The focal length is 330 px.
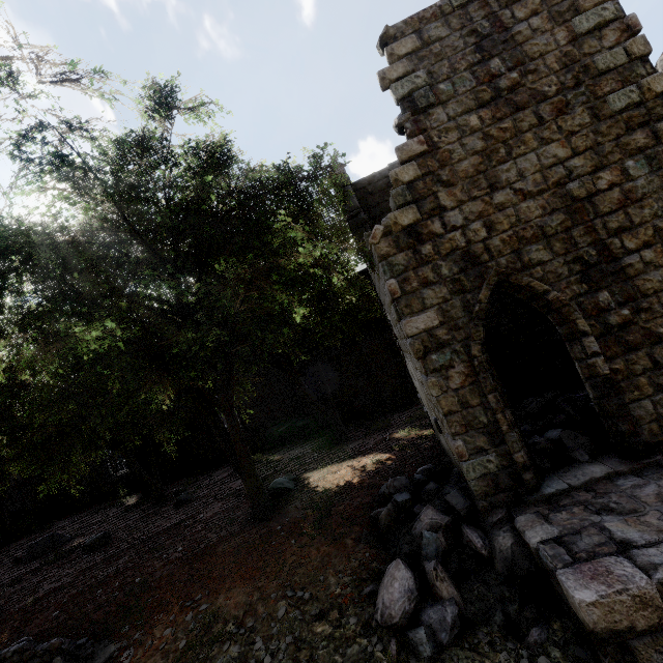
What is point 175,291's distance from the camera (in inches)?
340

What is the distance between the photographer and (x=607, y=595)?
3.85 meters

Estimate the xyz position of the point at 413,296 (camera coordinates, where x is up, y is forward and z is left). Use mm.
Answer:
(692, 6605, -1641)

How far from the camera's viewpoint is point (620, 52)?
6.18 metres

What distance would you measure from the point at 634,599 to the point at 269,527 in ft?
24.9

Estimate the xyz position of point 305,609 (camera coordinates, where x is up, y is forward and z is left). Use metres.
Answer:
(-5.22, 6.23, 0.50)

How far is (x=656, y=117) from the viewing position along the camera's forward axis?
20.0ft

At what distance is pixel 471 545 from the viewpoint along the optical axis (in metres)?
5.80

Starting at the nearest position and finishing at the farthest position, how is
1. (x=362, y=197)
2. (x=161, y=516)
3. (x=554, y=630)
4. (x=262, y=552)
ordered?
1. (x=554, y=630)
2. (x=262, y=552)
3. (x=362, y=197)
4. (x=161, y=516)

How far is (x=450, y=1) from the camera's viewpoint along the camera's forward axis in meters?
6.73

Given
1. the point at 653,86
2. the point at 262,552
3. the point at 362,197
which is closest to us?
the point at 653,86

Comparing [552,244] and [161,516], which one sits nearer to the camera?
[552,244]

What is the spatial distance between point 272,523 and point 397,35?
12002mm

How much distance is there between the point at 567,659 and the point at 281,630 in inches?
174

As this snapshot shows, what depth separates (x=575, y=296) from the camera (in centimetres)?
616

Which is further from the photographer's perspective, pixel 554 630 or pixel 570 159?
pixel 570 159

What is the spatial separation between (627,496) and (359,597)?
4833mm

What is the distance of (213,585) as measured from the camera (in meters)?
7.45

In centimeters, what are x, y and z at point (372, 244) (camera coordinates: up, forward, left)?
(178, 684, -84)

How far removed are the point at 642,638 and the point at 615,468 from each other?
2818mm

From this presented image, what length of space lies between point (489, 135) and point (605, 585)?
7.35 meters

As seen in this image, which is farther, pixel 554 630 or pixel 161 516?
pixel 161 516

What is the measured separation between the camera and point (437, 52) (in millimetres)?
6738
